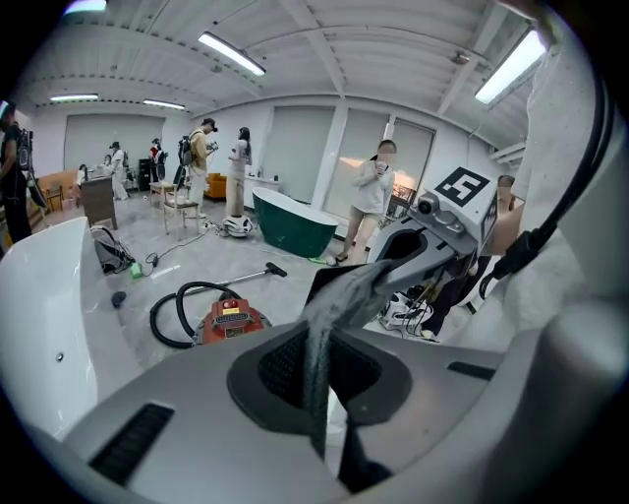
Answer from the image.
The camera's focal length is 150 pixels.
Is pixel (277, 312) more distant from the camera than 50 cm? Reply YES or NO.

YES.

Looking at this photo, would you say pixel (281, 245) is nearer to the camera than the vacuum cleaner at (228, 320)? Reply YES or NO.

NO.

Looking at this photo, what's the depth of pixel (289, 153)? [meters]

2.905 m.

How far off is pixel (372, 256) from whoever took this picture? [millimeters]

178 mm.

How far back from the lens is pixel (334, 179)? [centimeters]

278.5 cm.

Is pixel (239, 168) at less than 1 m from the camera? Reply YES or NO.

NO.

